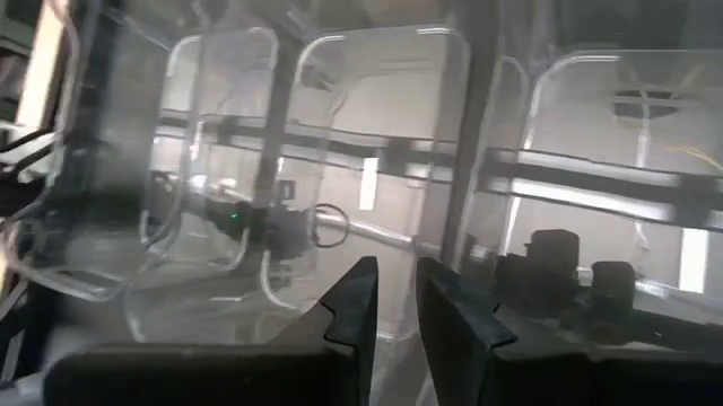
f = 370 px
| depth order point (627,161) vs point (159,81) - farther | Point (159,81). |
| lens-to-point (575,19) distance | 22 cm. |
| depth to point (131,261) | 38 cm. |
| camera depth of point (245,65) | 34 cm. |
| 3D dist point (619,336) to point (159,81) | 45 cm. |
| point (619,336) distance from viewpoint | 20 cm. |
